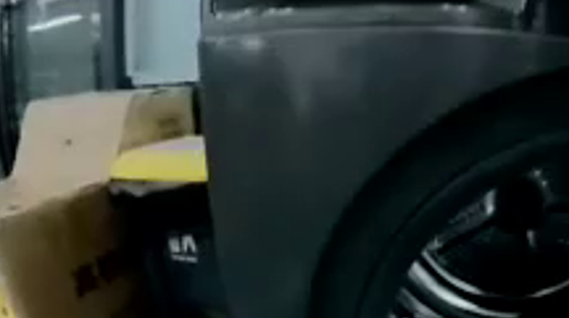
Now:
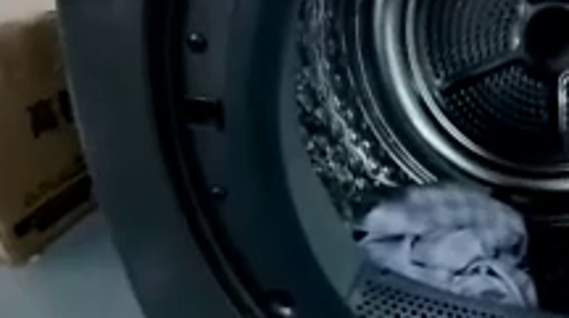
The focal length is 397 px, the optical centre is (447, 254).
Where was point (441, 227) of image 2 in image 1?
out of view
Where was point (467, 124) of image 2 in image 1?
[461, 272]
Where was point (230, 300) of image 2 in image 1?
out of view
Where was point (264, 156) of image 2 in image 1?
out of view
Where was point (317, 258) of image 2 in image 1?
out of view
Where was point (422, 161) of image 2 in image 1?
[434, 309]
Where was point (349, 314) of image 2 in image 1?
out of view
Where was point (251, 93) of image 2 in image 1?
out of view
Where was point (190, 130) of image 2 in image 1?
out of view
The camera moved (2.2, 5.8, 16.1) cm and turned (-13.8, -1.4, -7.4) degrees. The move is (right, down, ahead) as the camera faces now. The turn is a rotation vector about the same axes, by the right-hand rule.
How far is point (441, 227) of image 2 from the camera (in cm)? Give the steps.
In image 1: out of view, so can't triangulate
Estimated depth ≈ 32.8 cm
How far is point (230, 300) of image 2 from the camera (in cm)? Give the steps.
In image 1: out of view, so can't triangulate
Estimated depth ≈ 20.2 cm
